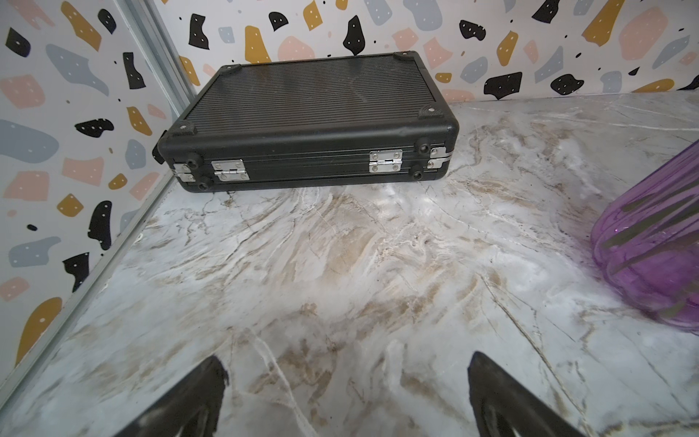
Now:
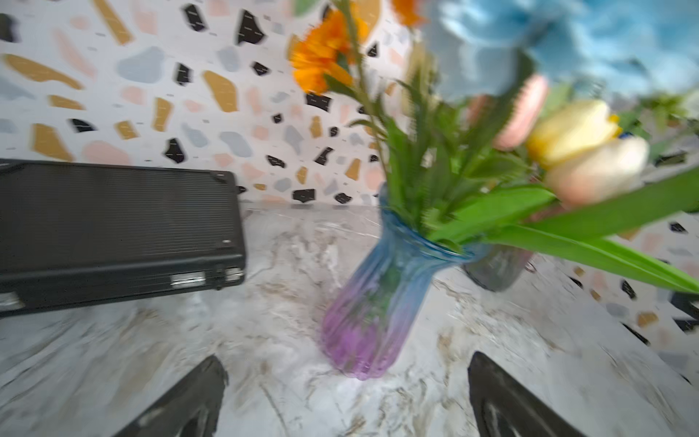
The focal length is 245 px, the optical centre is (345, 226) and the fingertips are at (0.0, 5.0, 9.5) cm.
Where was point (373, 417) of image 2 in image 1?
out of view
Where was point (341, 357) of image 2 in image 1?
[647, 294]
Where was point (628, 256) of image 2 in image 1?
out of view
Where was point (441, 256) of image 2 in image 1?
out of view
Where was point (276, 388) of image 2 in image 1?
[520, 310]
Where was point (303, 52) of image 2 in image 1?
out of view
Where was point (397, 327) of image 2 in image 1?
out of view
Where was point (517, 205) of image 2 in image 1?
out of view
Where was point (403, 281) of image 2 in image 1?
out of view
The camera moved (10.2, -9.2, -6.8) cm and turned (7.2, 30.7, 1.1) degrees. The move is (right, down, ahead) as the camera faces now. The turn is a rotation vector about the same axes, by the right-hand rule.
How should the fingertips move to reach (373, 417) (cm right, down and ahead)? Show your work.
Match in image 1: out of view, so can't triangulate
Depth ≈ 28.5 cm
Right of the camera ≈ 3.3 cm
Down from the camera ≈ 20.8 cm
Offset = (right, down, depth) - fingertips = (3.3, 20.8, 28.5) - (0.0, 5.0, 9.5) = (3.3, 15.8, 19.0) cm
Would closing now pinch that exact spot? no
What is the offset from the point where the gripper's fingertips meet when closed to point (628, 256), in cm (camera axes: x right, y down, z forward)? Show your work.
Match in image 1: out of view, so can't triangulate
Depth ≈ 13.1 cm
Right of the camera ≈ 15.2 cm
Down from the camera ≈ 1.4 cm
Offset = (right, down, depth) - fingertips = (15.2, 1.4, 13.1) - (0.0, 5.0, 9.5) = (15.2, -3.6, 3.6) cm
Would closing now pinch that exact spot? no
